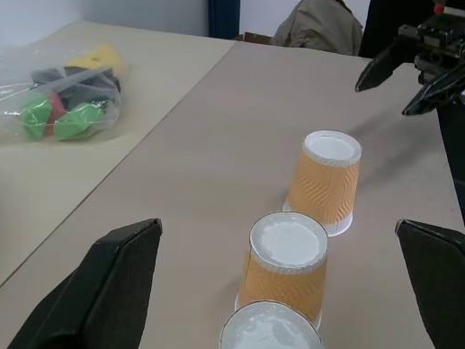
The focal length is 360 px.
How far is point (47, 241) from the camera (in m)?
0.318
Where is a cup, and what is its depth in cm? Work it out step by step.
Position in the image: (324, 187)
Opposite edges: (295, 172), (355, 191)
Size in pixels = √((355 - 295)² + (191 - 172)²) = 63 px
True size ≈ 5.7 cm
Distance from the camera = focal length · true size / size in pixels = 360 · 5.7 / 63 = 32.6 cm
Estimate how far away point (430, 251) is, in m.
0.085
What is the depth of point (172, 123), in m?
0.484
